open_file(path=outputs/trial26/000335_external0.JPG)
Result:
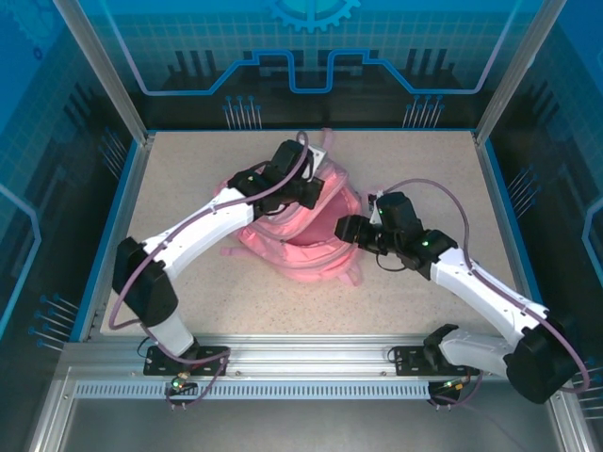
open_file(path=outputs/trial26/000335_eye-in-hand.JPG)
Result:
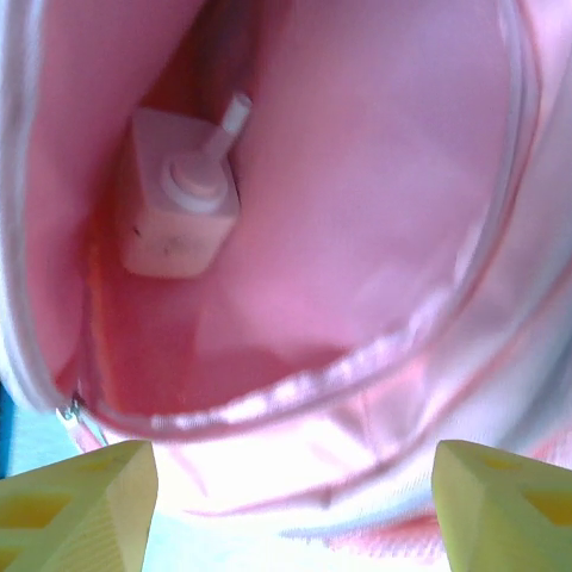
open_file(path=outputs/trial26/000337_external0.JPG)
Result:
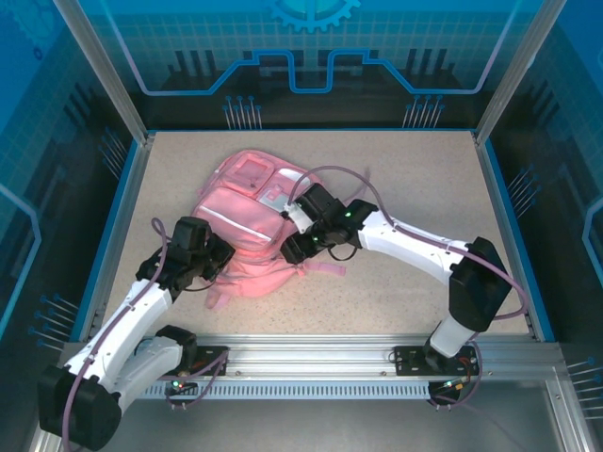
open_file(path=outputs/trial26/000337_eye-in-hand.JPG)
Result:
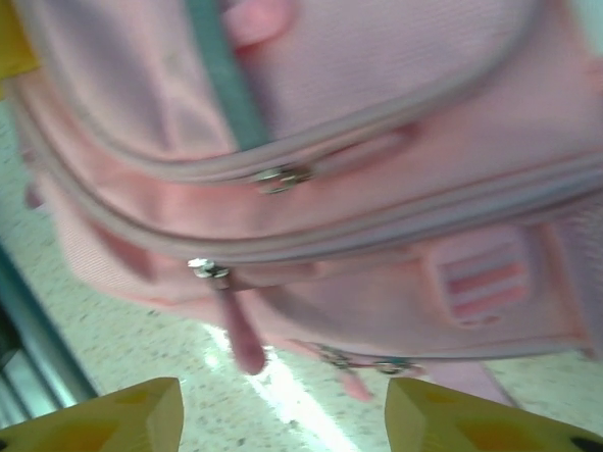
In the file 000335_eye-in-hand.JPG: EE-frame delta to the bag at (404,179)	3.8 cm right, then 3.6 cm up, then 9.1 cm forward
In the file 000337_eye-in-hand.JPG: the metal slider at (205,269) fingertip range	6.1 cm
